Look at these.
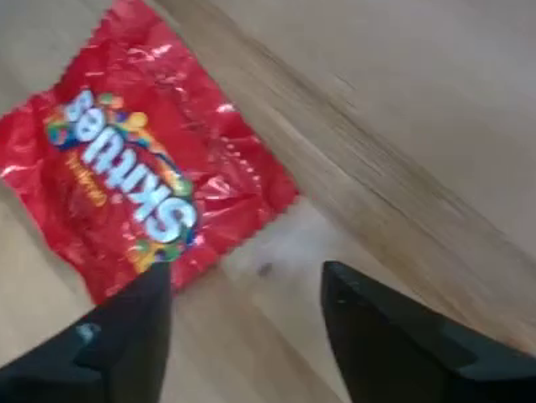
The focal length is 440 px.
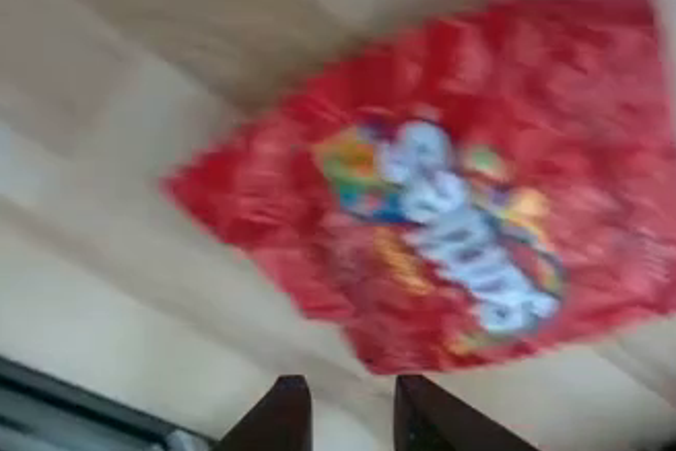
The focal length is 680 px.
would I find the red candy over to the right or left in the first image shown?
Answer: Left
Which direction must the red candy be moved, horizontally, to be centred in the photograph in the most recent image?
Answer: Left
